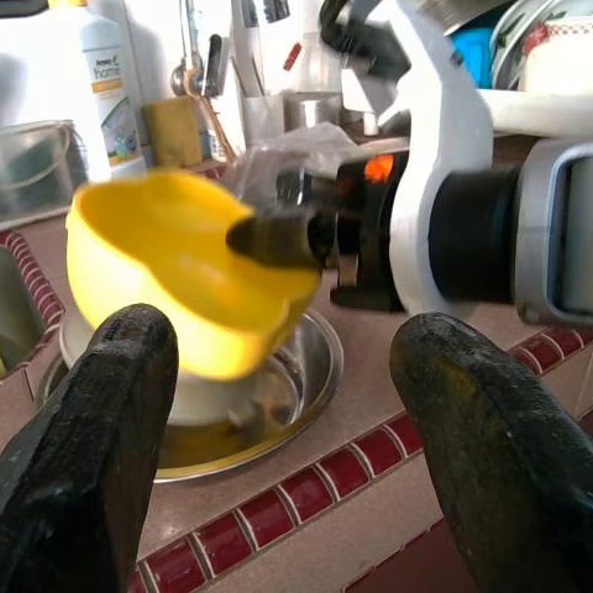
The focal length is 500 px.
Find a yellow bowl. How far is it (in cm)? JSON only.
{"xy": [145, 237], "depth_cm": 22.0}
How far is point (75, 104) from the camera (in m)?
0.547
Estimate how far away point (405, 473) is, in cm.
22.8
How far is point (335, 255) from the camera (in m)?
0.185
